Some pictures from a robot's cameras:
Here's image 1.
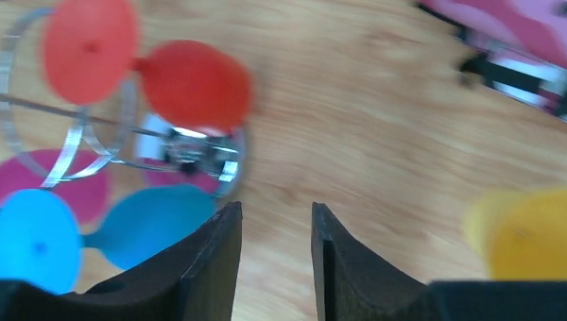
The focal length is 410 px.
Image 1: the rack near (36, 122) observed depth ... 23.1 inches
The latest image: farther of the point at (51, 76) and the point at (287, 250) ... the point at (287, 250)
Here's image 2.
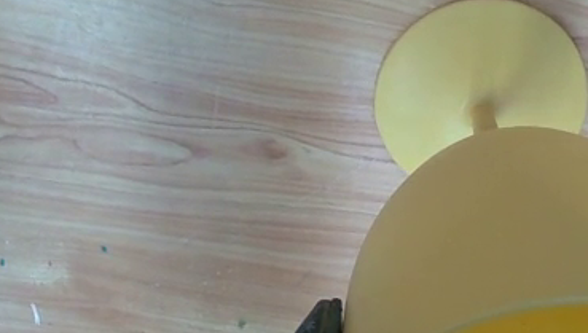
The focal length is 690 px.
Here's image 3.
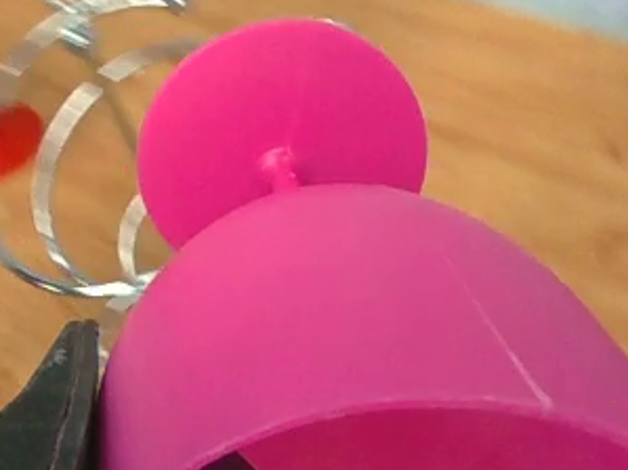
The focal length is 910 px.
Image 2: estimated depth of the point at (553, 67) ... 9.1 inches
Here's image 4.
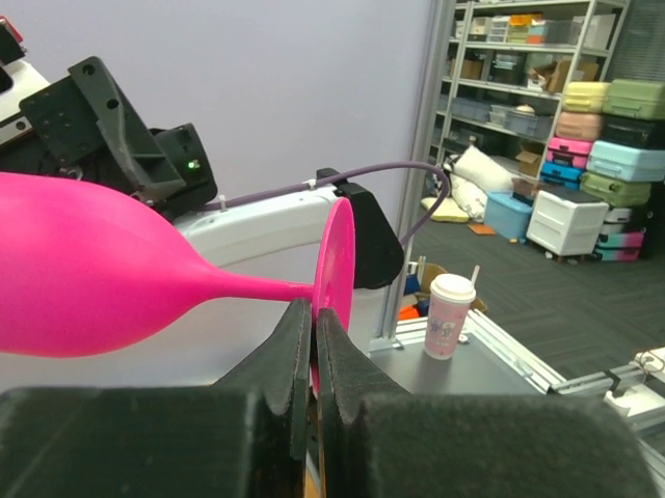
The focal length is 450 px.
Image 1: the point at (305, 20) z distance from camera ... 18.2 inches
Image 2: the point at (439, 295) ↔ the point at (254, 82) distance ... 6.5 inches
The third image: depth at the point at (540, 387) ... 3.5 inches
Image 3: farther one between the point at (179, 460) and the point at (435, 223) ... the point at (435, 223)
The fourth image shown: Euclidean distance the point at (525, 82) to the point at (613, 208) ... 61.4 inches
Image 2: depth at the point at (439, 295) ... 3.7 inches
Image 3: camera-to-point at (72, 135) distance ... 28.1 inches
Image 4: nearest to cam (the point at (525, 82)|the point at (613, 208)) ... the point at (613, 208)
